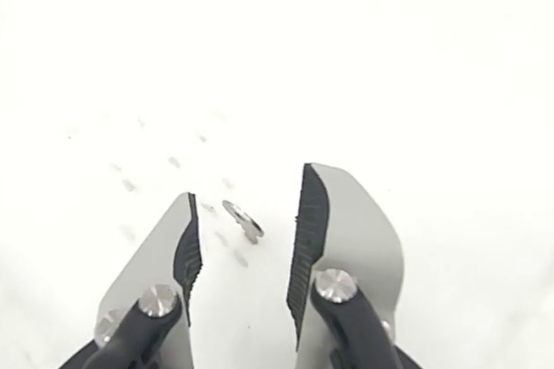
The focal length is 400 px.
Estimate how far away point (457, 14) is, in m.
0.170
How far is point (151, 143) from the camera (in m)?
0.193
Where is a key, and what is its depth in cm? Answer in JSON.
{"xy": [247, 221], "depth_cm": 16.7}
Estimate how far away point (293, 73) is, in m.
0.183
